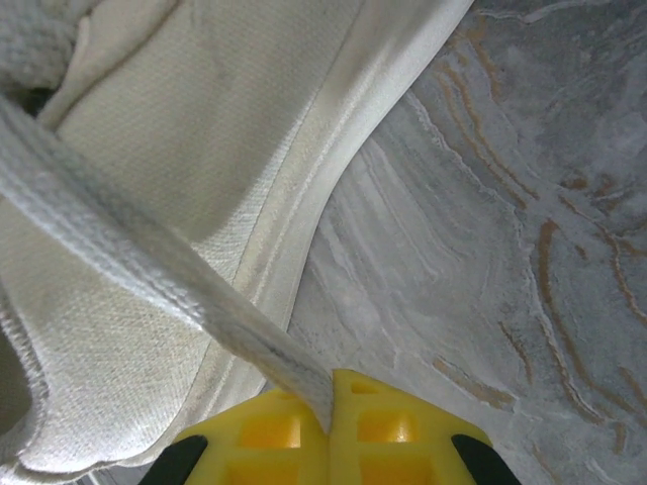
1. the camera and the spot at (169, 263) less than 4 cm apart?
No.
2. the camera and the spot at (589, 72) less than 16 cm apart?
Yes.
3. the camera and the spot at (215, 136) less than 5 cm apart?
No.
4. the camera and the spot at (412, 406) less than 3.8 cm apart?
No.
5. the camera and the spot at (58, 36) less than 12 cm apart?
Yes.
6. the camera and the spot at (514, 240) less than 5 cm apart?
No.
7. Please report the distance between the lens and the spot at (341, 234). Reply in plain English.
Estimated at 12.5 cm.
